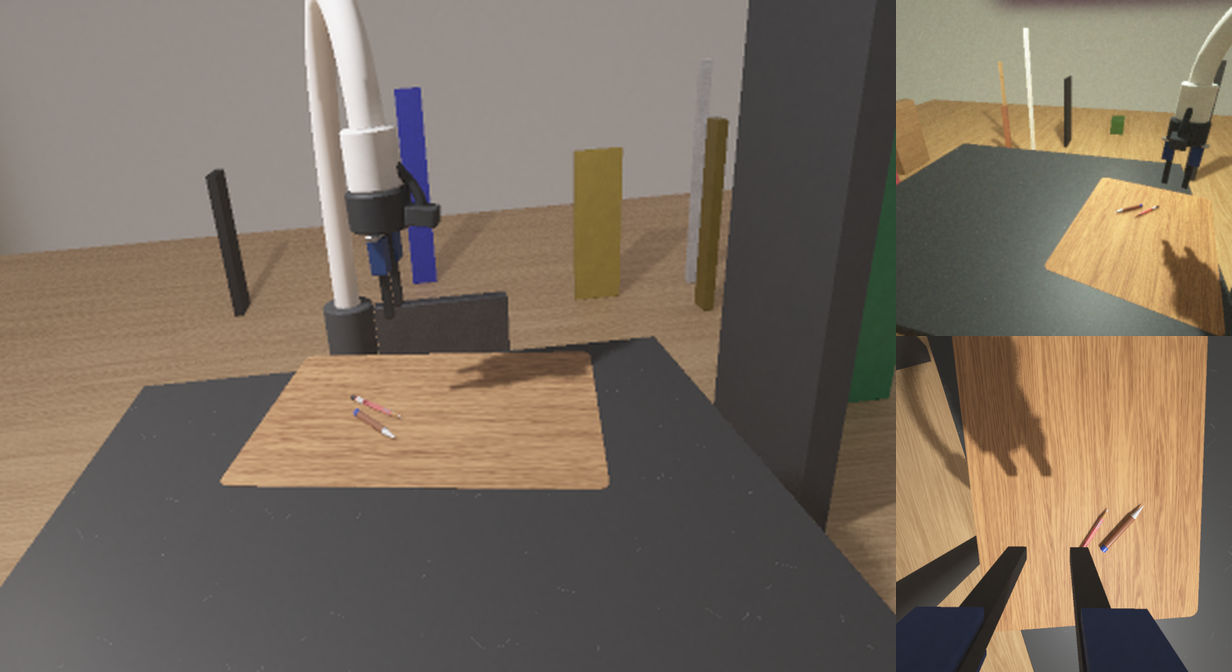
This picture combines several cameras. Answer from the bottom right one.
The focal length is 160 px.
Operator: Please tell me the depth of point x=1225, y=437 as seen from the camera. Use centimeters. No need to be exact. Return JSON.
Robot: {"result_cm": 24}
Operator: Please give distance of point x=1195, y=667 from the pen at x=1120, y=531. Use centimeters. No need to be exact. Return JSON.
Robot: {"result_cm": 29}
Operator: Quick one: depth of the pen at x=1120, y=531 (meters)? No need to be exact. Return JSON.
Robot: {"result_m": 0.24}
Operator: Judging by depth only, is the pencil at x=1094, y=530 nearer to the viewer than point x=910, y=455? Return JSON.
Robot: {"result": true}
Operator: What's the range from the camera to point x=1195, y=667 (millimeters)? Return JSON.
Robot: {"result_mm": 277}
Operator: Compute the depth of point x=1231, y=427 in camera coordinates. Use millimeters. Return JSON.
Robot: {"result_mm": 234}
